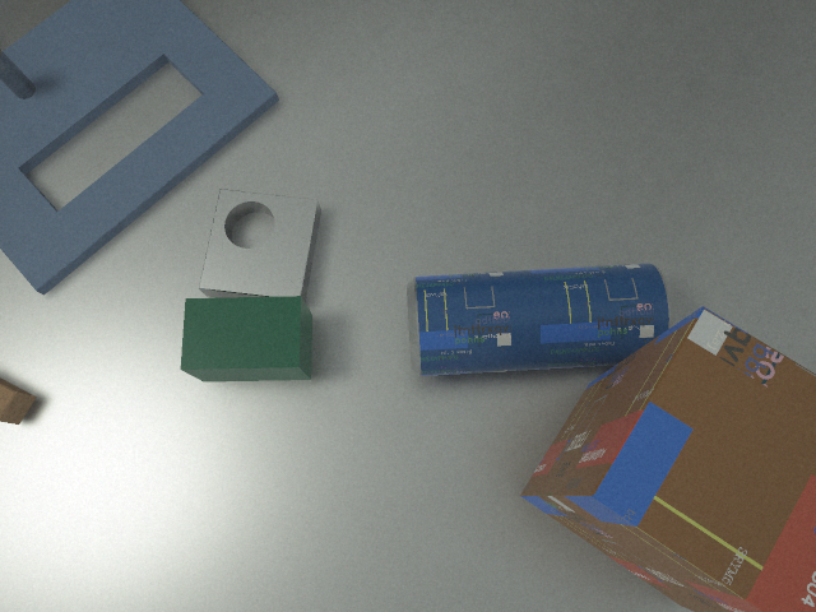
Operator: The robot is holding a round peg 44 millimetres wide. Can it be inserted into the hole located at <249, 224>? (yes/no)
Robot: no
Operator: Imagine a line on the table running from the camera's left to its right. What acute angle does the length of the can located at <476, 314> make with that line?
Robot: 3 degrees
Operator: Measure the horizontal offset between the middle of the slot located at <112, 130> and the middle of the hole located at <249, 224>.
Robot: 112 millimetres
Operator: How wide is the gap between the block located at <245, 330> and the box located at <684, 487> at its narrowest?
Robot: 131 millimetres
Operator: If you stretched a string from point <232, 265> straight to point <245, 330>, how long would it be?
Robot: 52 millimetres
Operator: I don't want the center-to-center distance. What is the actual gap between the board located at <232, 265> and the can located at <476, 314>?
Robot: 59 millimetres
